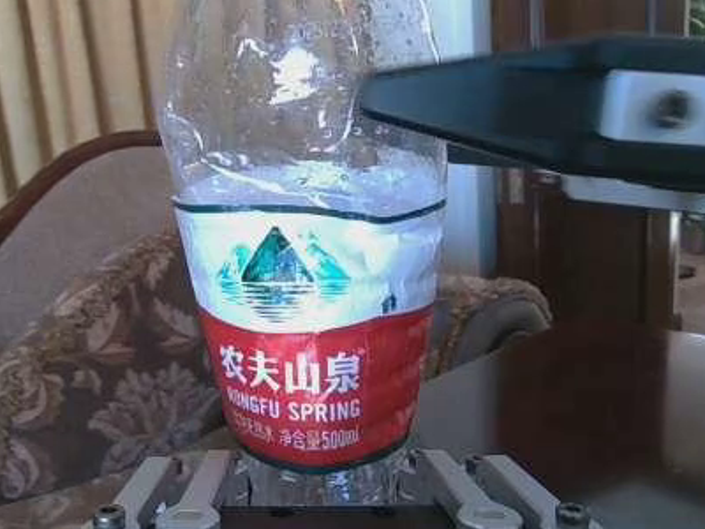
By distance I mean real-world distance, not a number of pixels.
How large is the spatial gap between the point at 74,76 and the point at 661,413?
204.1 cm

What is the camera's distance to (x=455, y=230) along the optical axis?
91.09 inches

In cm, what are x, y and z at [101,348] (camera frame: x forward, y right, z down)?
(140.5, -52.6, 17.6)

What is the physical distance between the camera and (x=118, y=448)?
1364 mm

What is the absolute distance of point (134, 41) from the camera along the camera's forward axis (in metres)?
2.286

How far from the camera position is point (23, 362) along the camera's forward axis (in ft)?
4.313

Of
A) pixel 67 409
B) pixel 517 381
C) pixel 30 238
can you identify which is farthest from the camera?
pixel 30 238

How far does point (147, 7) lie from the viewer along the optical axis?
2.303 m

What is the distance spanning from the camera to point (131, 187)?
167.8 cm

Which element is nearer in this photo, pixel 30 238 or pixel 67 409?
pixel 67 409

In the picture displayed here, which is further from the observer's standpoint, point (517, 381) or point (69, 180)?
point (69, 180)

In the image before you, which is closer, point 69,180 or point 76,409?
point 76,409

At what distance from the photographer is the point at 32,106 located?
2.086 meters

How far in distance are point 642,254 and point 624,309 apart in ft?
0.702

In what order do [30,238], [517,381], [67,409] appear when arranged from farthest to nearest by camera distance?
1. [30,238]
2. [67,409]
3. [517,381]

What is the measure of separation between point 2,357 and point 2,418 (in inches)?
5.54

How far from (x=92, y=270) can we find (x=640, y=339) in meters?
1.129

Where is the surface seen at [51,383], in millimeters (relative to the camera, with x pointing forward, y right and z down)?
(1322, -598, 237)

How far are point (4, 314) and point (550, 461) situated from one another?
4.263 feet

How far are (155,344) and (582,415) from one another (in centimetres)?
105.0

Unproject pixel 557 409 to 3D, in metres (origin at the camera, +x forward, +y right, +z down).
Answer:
(0.660, 0.189, 0.135)

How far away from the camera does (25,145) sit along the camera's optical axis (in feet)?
6.827

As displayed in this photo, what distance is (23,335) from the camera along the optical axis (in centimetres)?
138.1
